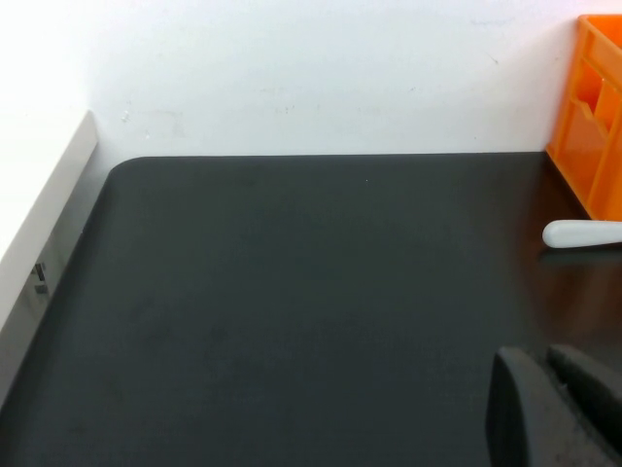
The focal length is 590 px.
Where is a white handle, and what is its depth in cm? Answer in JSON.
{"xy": [562, 233], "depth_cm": 44.7}
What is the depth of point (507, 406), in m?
0.101
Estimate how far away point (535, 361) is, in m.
0.102
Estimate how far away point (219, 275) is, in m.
0.430
